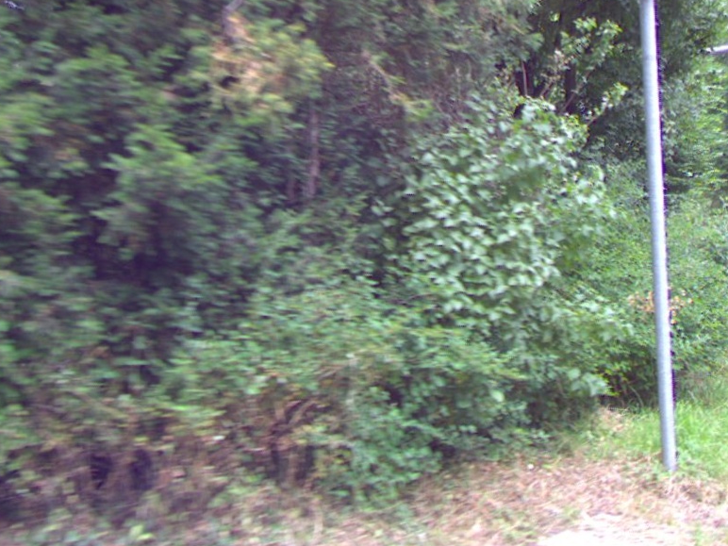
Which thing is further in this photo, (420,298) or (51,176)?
(420,298)

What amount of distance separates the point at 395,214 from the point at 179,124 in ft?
6.08

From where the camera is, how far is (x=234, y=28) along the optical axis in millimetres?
4160

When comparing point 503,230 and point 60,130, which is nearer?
point 60,130

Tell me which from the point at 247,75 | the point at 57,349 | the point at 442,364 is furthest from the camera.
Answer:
the point at 442,364

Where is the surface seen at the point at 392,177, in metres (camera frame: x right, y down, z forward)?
(0.17, -0.58, 6.01)

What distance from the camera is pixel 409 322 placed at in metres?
5.15

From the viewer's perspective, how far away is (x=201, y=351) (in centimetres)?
426

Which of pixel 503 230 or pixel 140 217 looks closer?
pixel 140 217

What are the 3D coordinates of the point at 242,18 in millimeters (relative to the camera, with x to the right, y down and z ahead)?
(-552, -1113, 4195)

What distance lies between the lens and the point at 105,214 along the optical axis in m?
3.83

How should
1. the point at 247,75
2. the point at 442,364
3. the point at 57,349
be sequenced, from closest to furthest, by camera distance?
the point at 57,349
the point at 247,75
the point at 442,364

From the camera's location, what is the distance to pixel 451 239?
5375mm

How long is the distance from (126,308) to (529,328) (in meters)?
2.68

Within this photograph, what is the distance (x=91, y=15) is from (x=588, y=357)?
159 inches

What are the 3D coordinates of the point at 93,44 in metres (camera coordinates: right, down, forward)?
(-1.11, -0.91, 3.74)

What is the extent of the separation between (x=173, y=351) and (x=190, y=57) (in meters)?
1.26

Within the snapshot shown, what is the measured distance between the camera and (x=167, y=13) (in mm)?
4293

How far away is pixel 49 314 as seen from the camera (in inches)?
151

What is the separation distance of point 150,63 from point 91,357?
53.6 inches

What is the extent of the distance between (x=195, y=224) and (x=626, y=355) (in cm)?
432

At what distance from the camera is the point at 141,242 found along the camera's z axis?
13.9 feet

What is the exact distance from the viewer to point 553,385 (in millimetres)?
6726
